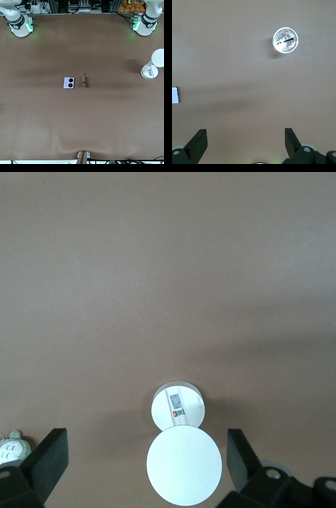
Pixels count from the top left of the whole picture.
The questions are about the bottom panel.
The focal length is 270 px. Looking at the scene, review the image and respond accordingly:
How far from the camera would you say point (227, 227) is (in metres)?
0.566

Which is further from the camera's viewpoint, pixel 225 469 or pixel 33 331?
pixel 225 469

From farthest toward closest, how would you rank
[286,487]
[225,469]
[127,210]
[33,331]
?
[225,469] > [33,331] > [127,210] > [286,487]

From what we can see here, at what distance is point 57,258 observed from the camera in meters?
0.581

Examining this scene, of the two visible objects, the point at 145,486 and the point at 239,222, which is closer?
the point at 239,222

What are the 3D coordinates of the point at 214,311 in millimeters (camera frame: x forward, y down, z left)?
(594, -62, -101)

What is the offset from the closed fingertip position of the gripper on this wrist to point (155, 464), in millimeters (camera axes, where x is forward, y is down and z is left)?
(261, 132, 8)

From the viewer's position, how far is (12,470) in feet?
0.349

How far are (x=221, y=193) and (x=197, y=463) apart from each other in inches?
20.18

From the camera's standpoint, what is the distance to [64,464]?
14.7 cm

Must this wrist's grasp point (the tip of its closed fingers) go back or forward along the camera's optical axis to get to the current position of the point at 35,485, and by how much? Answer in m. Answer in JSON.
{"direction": "back", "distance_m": 0.050}

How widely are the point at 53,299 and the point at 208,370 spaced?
379 mm

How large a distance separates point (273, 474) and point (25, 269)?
63.1 cm

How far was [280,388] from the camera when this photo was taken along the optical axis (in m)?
0.619

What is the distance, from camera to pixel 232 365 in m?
0.612

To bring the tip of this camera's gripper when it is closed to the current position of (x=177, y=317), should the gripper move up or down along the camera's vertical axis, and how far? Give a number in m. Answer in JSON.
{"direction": "up", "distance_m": 0.114}

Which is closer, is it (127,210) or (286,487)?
(286,487)

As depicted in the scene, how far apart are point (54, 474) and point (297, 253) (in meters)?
0.603

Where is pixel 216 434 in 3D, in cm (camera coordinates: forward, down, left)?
(64.0, 22.3, -11.5)

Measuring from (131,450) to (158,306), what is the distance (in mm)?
353

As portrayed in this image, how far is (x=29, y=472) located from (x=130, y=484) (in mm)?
632

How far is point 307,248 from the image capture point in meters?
0.570

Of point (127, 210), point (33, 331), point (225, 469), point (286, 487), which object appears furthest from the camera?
point (225, 469)

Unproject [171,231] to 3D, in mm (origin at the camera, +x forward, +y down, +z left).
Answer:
(569, -226, -6)

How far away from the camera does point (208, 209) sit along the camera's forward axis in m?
0.561

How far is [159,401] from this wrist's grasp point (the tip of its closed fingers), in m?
0.439
